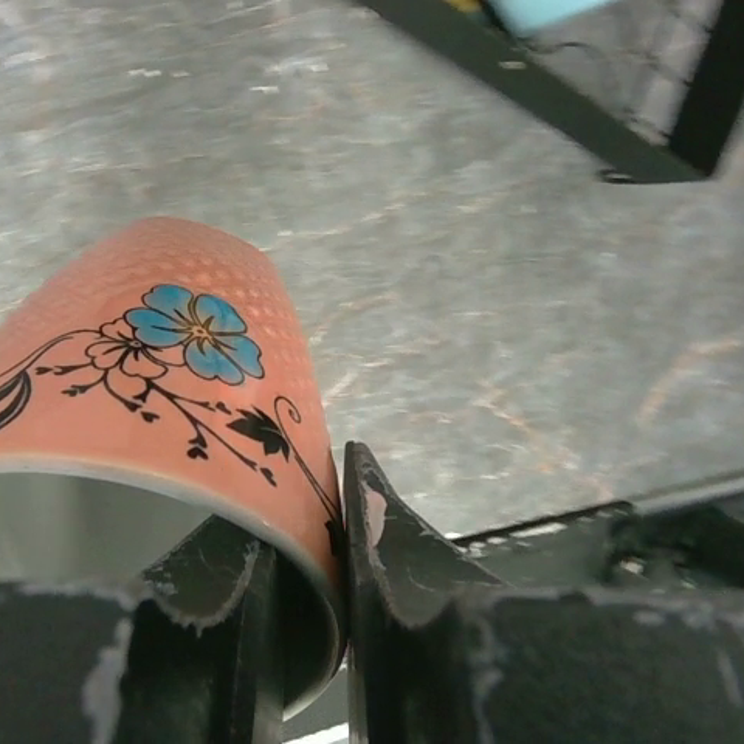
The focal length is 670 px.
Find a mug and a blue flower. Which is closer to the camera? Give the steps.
Mug: at (124, 419), depth ~ 9.0 cm
Blue flower: at (185, 318), depth ~ 11.6 cm
Compare the depths: 9.0 < 11.6
Closer to the camera: mug
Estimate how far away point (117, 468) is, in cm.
8.3
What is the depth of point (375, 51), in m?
0.371
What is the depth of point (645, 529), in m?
0.542
